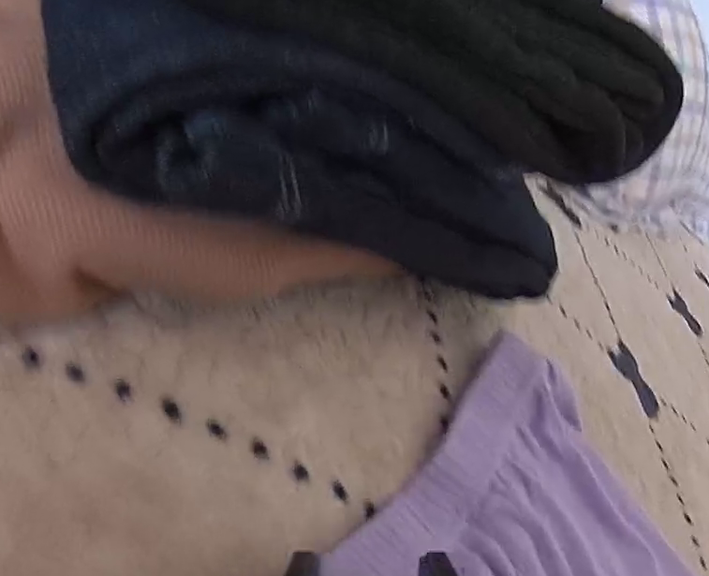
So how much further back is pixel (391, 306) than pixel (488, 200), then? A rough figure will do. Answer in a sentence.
I'd say 5 cm.

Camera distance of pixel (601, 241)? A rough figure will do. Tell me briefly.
Looks like 64 cm.

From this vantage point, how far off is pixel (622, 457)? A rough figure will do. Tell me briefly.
Close to 36 cm.

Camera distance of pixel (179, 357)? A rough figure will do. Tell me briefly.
Estimated at 20 cm.

